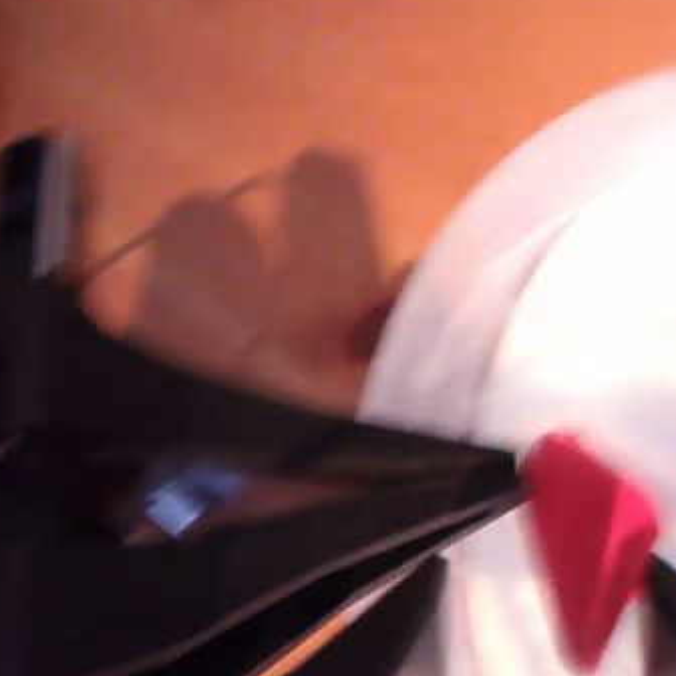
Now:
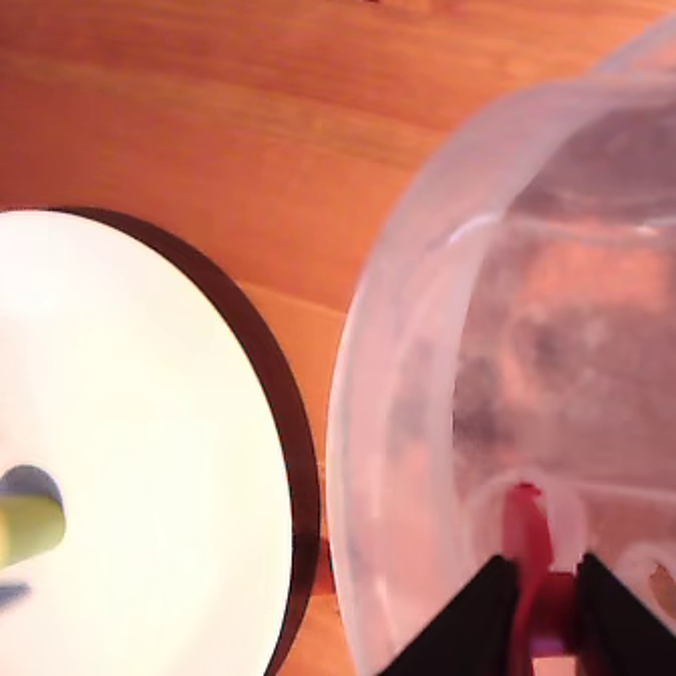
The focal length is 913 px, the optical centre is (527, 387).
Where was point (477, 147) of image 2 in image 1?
out of view
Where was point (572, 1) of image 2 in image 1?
out of view
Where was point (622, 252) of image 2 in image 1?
out of view
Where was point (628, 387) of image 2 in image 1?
out of view
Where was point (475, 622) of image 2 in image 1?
on the gripper
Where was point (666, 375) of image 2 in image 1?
out of view
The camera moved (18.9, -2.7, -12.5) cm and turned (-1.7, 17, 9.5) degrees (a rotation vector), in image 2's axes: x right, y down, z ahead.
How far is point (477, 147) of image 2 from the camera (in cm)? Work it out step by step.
Match in image 1: out of view, so can't triangulate
Depth by eye ≈ 27.5 cm
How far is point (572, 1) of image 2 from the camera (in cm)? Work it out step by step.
Match in image 1: out of view, so can't triangulate
Depth by eye ≈ 26.3 cm
